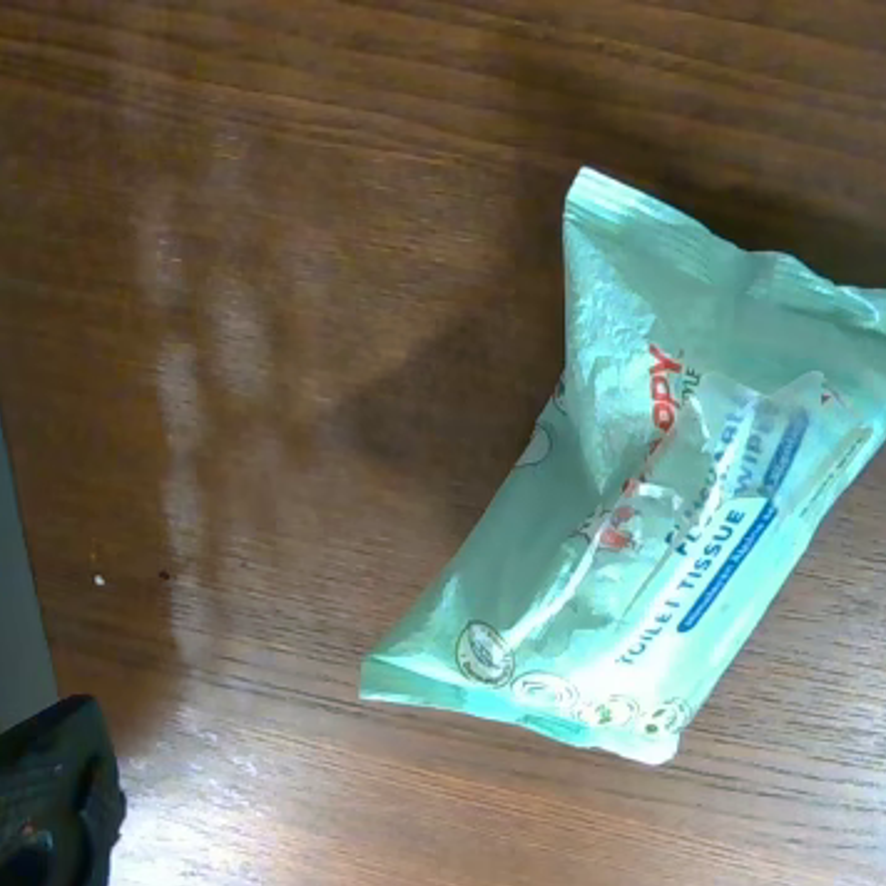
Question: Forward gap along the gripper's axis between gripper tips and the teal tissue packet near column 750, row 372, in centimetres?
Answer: 6.5 centimetres

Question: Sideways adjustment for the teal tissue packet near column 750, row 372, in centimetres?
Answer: 4.2 centimetres right

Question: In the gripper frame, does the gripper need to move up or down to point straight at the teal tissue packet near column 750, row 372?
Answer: up

